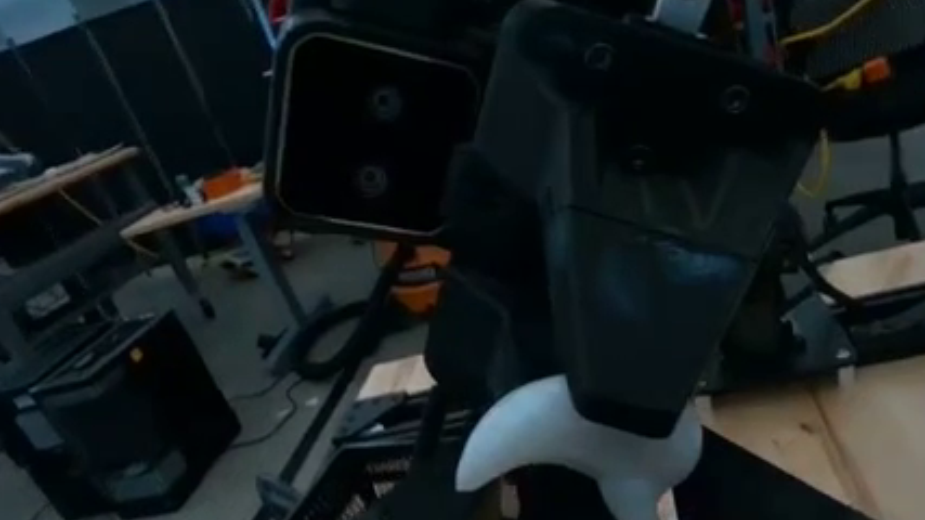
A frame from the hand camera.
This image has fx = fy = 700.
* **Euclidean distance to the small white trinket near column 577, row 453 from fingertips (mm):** 26
